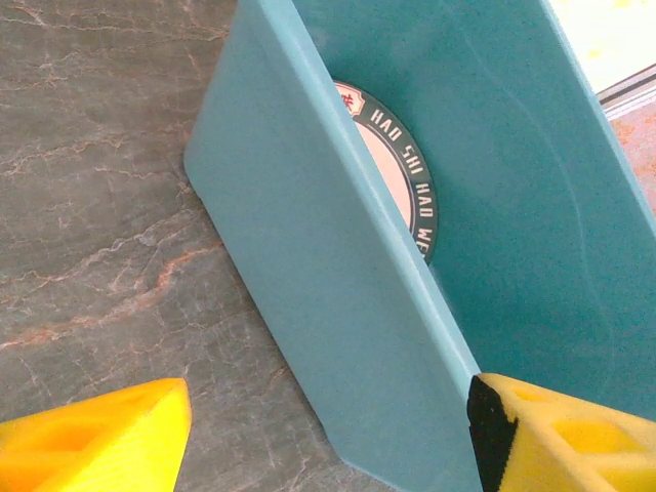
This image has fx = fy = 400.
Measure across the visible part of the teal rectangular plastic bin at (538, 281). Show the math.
Actual span ~ 25.9 cm
Opposite edges: (256, 303), (608, 130)
Apparent span = sqrt((608 - 256)**2 + (303 - 130)**2) = 392 px
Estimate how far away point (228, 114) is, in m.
0.207
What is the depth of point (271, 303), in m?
0.267
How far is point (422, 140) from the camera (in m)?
0.358
